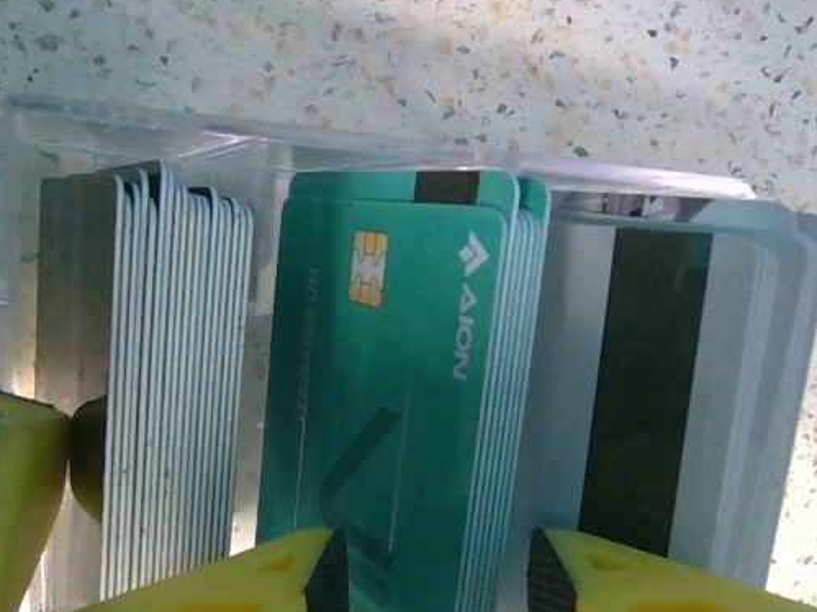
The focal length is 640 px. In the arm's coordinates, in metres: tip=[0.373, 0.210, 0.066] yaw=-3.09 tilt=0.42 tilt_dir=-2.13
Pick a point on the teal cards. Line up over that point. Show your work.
Teal cards: at (395, 382)
Where the gripper would land: (439, 560)
Gap right in the image ≈ -0.005 m
Gap up in the image ≈ 0.025 m
Image right, in the arm's axes = (cos(yaw), sin(yaw)) = (cos(-3.09), sin(-3.09)) = (-0.999, -0.052)
Image up, in the arm's axes = (-sin(yaw), cos(yaw)) = (0.052, -0.999)
Move = gap right × image right + gap up × image up = -0.005 × (-0.999, -0.052) + 0.025 × (0.052, -0.999) = (0.006, -0.025) m
Goal = tip + move = (0.373, 0.210) + (0.006, -0.025) = (0.379, 0.185) m
Distance to move = √(0.006² + (-0.025)²) = 0.026 m
Lined up to begin with (within 0.02 m)? 0.026 ≥ 0.02, so no
